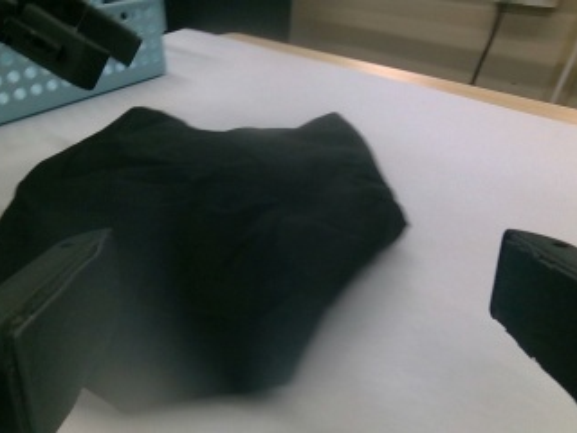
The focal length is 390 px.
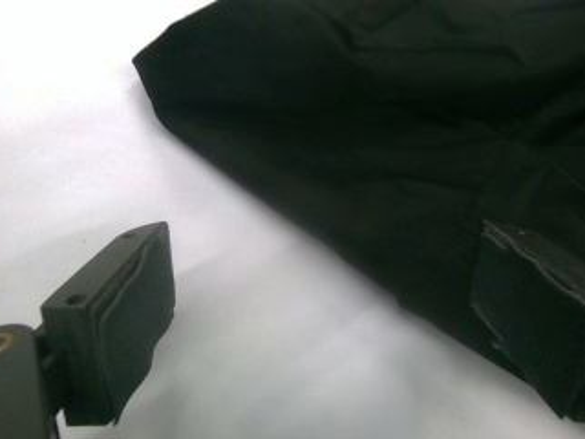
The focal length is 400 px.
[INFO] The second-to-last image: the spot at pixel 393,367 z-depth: 0.170 m
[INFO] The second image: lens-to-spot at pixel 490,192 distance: 0.142 m
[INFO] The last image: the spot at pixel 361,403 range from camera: 0.110 m
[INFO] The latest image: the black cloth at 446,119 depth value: 0.161 m
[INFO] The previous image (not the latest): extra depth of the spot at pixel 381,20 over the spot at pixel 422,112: 1.110 m
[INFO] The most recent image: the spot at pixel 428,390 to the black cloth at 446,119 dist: 0.103 m
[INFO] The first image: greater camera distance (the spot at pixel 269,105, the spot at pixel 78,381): the spot at pixel 269,105
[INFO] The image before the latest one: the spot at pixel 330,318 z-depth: 0.189 m
